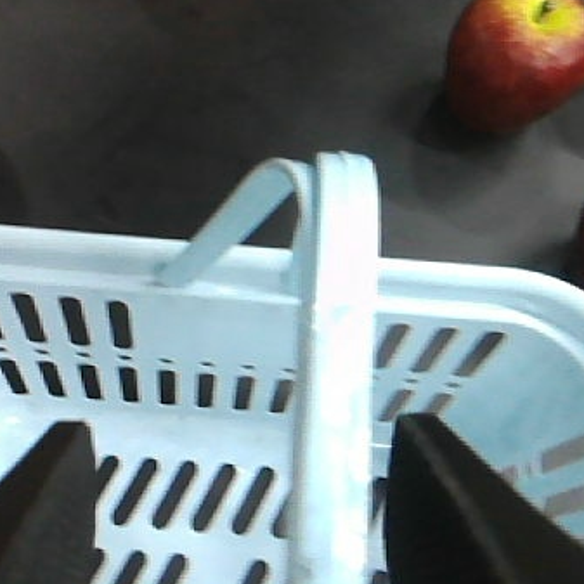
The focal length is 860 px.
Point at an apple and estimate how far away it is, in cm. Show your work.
Pixel: (525, 47)
Endpoints: (472, 2), (557, 104)
Span in the image = √((557 − 472)² + (104 − 2)²) = 133 px
Real span ≈ 6.7 cm
Distance = focal length × real span ÷ span in the image = 860 × 6.7 ÷ 133 = 43.3 cm
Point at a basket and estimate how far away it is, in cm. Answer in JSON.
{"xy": [240, 376], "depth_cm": 37.7}
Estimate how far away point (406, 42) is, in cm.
51.3
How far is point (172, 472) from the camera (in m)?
0.394
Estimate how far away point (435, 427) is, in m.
0.116
